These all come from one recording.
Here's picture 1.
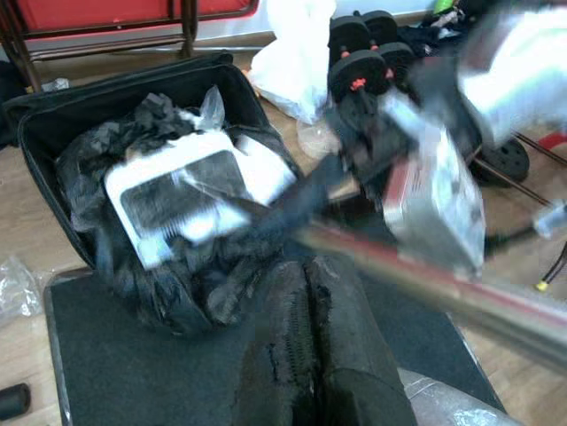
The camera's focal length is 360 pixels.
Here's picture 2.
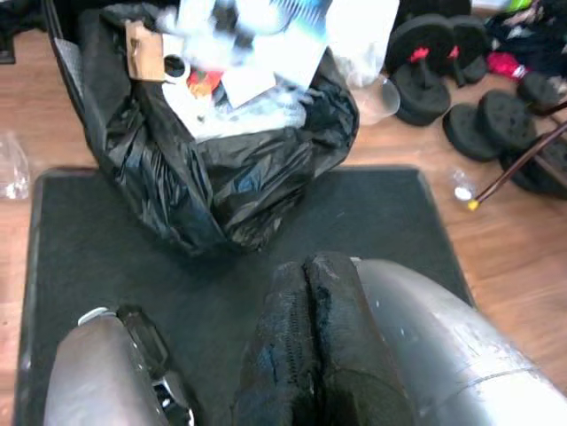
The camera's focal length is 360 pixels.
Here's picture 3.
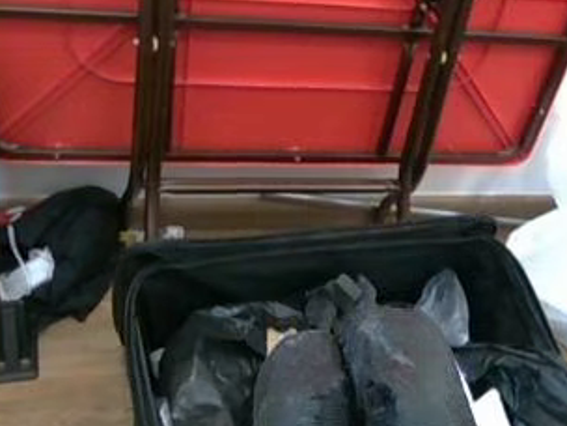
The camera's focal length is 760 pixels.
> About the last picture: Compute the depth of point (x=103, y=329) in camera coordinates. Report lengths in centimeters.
about 113 cm
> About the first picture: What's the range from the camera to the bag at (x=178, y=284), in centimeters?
about 69 cm
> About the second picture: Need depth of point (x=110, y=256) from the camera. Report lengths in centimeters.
about 66 cm
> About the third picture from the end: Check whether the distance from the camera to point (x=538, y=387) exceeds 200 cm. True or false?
false
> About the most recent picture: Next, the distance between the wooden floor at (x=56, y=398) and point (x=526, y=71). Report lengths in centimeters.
about 84 cm
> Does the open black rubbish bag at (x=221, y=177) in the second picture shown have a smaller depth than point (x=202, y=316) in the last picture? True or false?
true
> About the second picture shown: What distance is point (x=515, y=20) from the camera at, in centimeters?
about 140 cm
